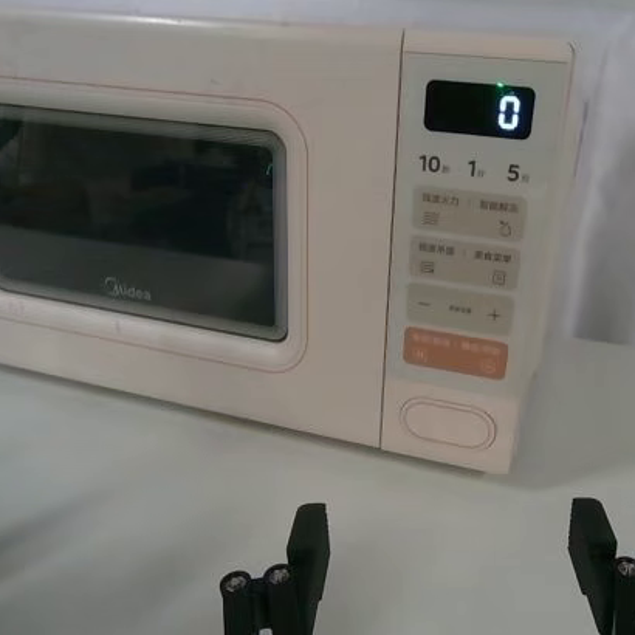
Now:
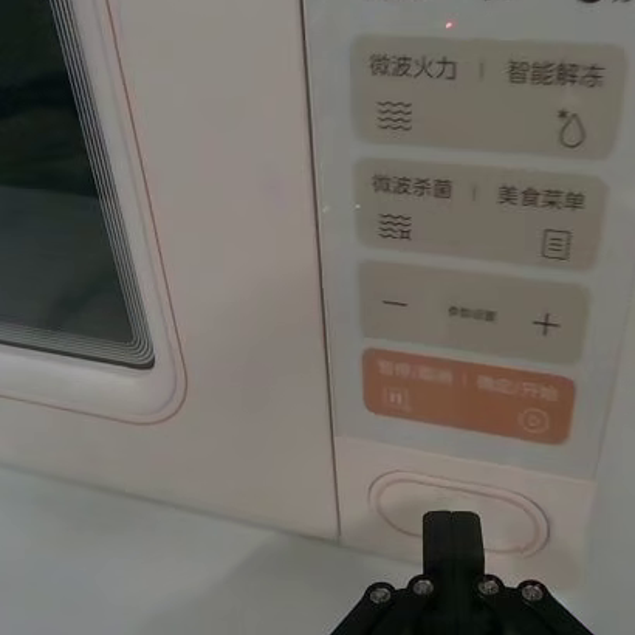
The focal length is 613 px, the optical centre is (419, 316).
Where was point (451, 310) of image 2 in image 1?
[450, 308]
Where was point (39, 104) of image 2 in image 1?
[258, 201]
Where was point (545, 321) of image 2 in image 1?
[494, 313]
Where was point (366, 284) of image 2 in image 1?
[411, 294]
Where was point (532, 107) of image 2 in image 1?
[489, 219]
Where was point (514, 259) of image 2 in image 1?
[481, 284]
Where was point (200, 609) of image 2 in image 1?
[299, 479]
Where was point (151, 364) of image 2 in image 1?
[284, 338]
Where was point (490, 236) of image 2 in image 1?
[470, 272]
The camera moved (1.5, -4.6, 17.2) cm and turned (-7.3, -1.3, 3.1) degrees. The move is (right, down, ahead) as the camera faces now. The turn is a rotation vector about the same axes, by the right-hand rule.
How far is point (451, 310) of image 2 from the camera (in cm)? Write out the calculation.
In image 1: (450, 308)
Lens distortion: small
Without the rotation = (450, 308) rotated by (7.3, 1.3, -3.1) degrees = (462, 227)
Disparity in y = 227 - 310 = -83 px
Pixels from centre = 227 - 316 = -89 px
Depth = (focal length × move down - pixels from centre × move ahead) / disparity = (613 × (-4.6) - (-89) × 17.2) / (-83) = (-2819.8 - (-1530.8)) / (-83) = -1289 / (-83) = 15.5 cm
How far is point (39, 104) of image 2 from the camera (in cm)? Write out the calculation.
In image 1: (258, 201)
Lens distortion: small
Without the rotation = (258, 201) rotated by (7.3, 1.3, -3.1) degrees = (260, 128)
Disparity in x = 260 - 39 = 221 px
Pixels from centre = 260 - 419 = -159 px
Depth = (focal length × move right - pixels from centre × move ahead) / disparity = (613 × 1.5 - (-159) × 17.2) / 221 = (919.5 - (-2734.8)) / 221 = 3654.3 / 221 = 16.5 cm
